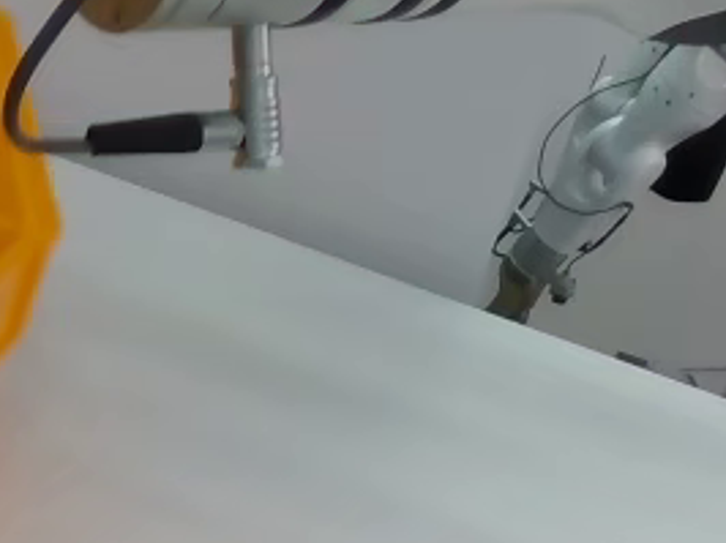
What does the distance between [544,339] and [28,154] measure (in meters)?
0.33

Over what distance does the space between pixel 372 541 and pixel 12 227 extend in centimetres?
14.7

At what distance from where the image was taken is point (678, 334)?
247.2 cm

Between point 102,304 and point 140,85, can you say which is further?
point 140,85

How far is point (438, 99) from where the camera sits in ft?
2.61

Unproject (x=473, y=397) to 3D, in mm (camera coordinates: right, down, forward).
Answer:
(43, 50, 666)

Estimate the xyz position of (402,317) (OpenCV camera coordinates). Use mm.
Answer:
(17, 20, 727)

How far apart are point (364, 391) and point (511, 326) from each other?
0.500 ft

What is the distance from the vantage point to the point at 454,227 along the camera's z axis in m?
0.81

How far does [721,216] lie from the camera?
7.933ft

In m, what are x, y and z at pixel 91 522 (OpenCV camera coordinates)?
(-0.077, 0.071, 0.467)

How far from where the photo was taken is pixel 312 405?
0.60 metres

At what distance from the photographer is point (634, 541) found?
58.6 cm

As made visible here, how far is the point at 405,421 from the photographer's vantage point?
0.62 meters

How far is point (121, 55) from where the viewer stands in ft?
2.64

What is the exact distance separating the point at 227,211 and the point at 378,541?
329 mm

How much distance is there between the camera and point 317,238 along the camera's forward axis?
81.9 cm

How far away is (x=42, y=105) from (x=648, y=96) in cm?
118.1

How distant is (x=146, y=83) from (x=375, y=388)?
0.24 metres
